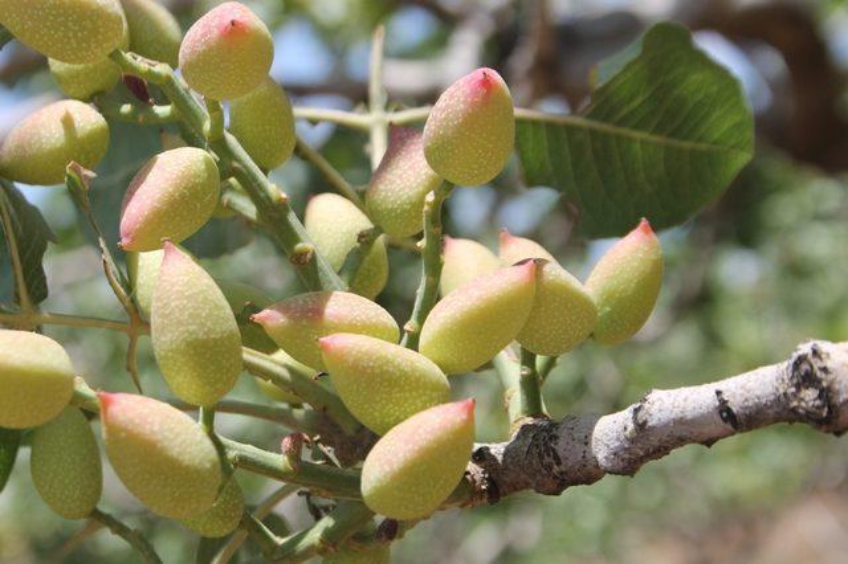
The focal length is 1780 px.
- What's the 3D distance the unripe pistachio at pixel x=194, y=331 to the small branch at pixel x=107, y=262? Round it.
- ~3 centimetres
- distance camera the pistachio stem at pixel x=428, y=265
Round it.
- ~24 centimetres
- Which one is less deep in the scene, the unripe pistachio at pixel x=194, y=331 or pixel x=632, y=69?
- The unripe pistachio at pixel x=194, y=331
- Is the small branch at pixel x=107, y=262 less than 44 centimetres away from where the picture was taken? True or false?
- True
